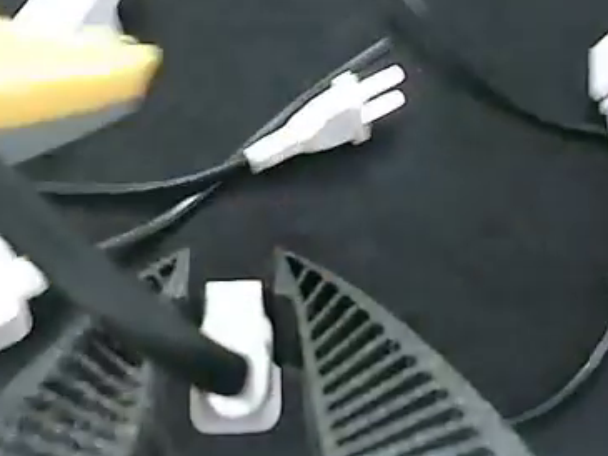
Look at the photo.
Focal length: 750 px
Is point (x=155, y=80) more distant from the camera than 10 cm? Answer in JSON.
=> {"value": true}
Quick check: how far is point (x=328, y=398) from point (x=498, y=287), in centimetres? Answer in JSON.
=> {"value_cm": 13.7}
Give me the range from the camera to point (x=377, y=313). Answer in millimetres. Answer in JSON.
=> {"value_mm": 112}
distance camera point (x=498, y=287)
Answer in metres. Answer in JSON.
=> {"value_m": 0.224}
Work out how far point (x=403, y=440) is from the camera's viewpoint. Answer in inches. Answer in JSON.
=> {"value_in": 3.6}
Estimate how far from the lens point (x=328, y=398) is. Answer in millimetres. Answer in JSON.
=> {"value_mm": 99}
